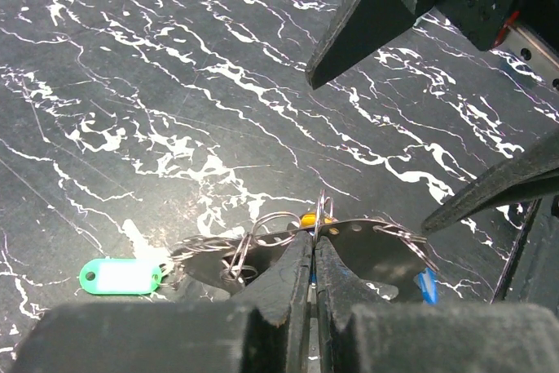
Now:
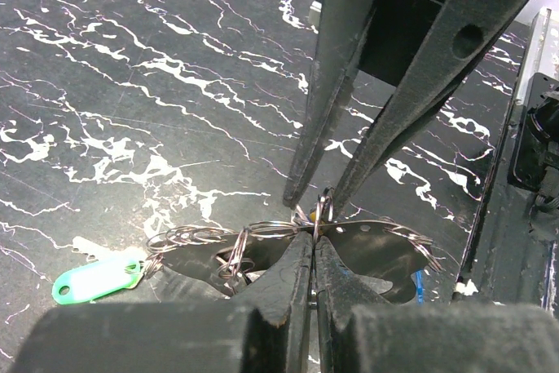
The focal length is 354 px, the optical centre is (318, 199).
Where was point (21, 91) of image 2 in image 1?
[101, 87]
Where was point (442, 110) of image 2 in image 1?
[489, 134]
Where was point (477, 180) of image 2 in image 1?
[520, 209]
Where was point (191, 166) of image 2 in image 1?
[244, 168]
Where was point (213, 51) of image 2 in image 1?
[271, 60]
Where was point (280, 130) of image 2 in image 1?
[329, 142]
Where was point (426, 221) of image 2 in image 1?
[464, 244]
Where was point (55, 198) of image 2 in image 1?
[123, 187]
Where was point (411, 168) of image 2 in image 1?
[453, 190]
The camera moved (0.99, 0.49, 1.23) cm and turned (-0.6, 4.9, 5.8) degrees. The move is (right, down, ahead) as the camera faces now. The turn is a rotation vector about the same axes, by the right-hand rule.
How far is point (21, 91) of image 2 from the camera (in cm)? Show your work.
Match in image 1: (101, 87)
Lens distortion: small
Corrected for the turn = (101, 87) rotated by (0.6, -4.9, -5.8) degrees = (45, 102)
Parallax in x = 45 − 21 = 24 px
Pixels from centre = 45 − 318 = -273 px
Depth = (focal length × move right − pixels from centre × move ahead) ÷ parallax = (354 × 0.99 − (-273) × 1.23) ÷ 24 = (350.46 − (-335.79)) ÷ 24 = 686.25 ÷ 24 = 28.6 cm
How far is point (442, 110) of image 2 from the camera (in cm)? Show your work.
Match in image 1: (489, 134)
Lens distortion: small
Corrected for the turn = (489, 134) rotated by (0.6, -4.9, -5.8) degrees = (446, 118)
Parallax in y = 118 − 110 = 8 px, too small to triangulate
Depth ≈ 37.1 cm
